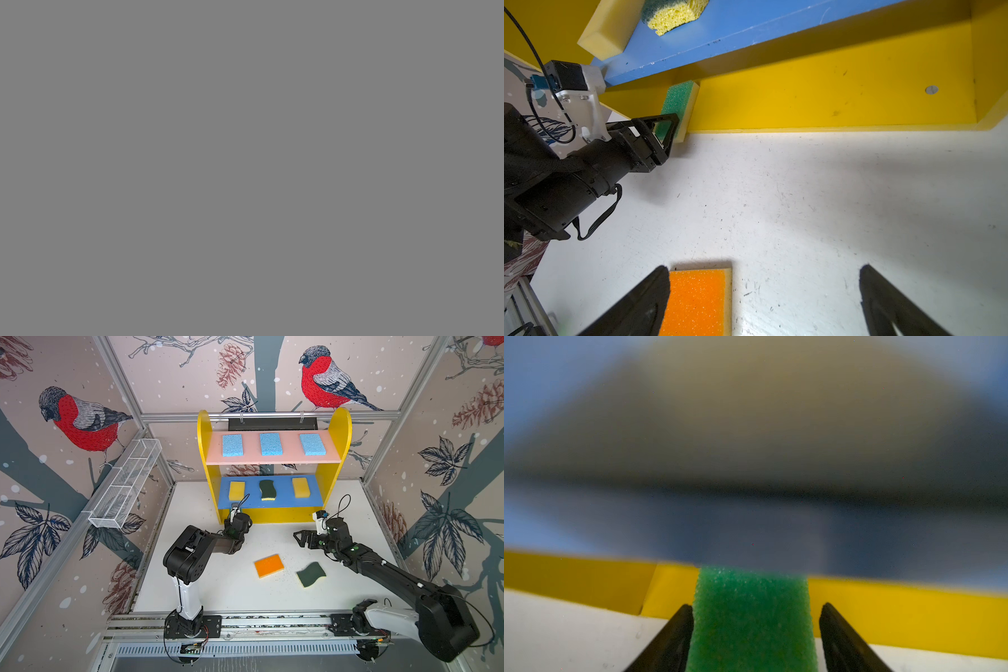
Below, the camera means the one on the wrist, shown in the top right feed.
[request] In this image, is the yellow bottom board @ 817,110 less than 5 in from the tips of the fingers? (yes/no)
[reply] no
